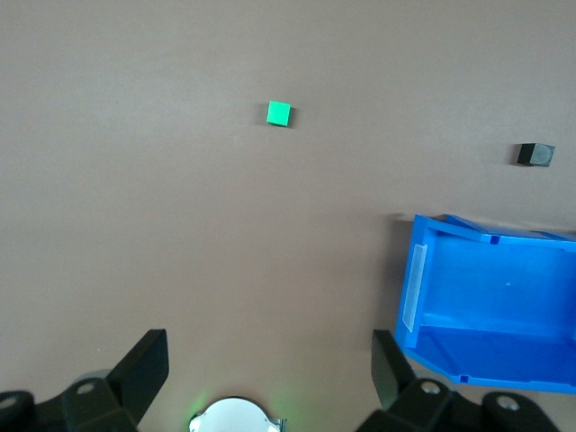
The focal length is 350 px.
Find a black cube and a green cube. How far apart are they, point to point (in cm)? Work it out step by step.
Black cube: pixel (534, 156), depth ≈ 57.6 cm
Green cube: pixel (279, 112), depth ≈ 57.1 cm
Offset across the image ≈ 43.0 cm
Depth offset = 57.6 − 57.1 = 0.5 cm
Straight-line distance = √(offset across the image² + depth offset²) = √(43.0² + 0.5²) = 43.0 cm
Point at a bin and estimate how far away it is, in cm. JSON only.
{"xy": [468, 305], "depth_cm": 66.4}
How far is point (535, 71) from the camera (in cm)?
58.8
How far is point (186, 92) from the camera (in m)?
0.607
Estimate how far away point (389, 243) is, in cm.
64.8
